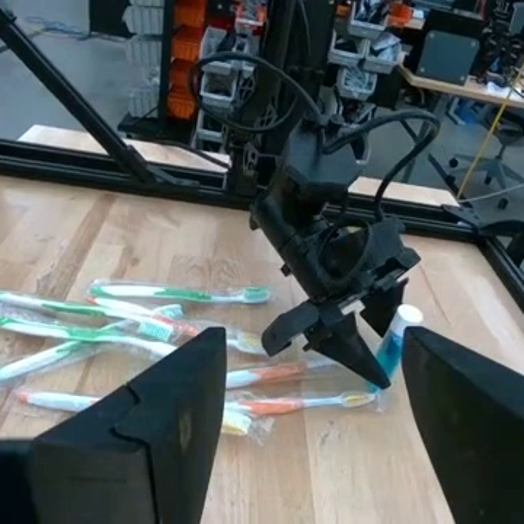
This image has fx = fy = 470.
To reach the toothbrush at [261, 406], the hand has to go left.
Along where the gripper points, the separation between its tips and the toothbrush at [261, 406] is 23.7 centimeters.
